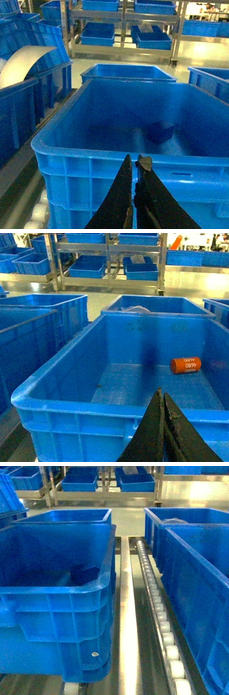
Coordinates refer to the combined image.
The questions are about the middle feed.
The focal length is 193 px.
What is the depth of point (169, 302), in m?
0.998
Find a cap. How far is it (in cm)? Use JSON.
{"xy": [185, 364], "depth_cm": 54.4}
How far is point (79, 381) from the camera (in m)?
0.340
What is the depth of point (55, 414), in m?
0.175
